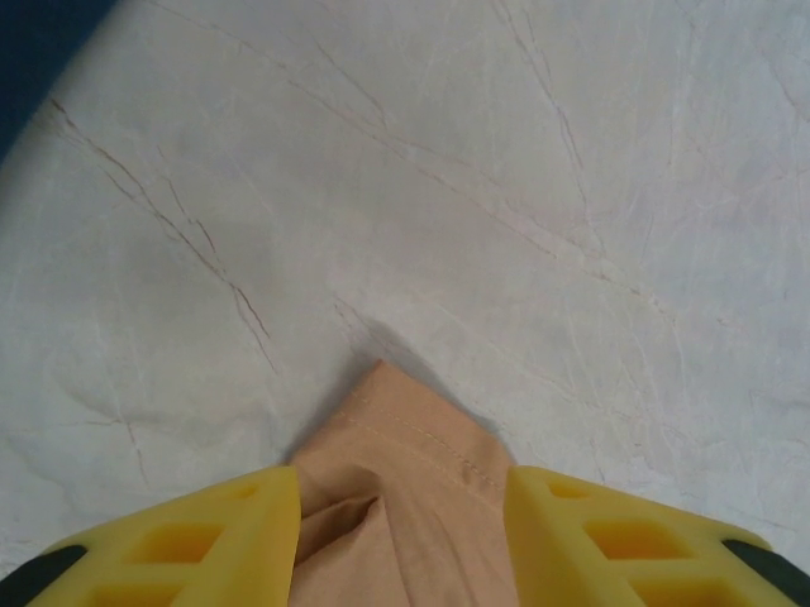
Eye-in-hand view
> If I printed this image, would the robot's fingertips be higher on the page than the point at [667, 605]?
Yes.
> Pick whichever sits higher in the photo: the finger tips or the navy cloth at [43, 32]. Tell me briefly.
In the photo, the navy cloth at [43, 32] appears higher than the finger tips.
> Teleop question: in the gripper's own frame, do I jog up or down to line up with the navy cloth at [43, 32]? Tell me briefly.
You'd move up.
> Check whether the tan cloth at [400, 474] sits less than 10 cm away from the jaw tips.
Yes
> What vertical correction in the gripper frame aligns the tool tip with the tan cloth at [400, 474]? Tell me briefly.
Move the gripper 34 mm down.
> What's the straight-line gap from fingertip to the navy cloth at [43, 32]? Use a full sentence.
Measured from the fingertips, the navy cloth at [43, 32] is 122 mm away.
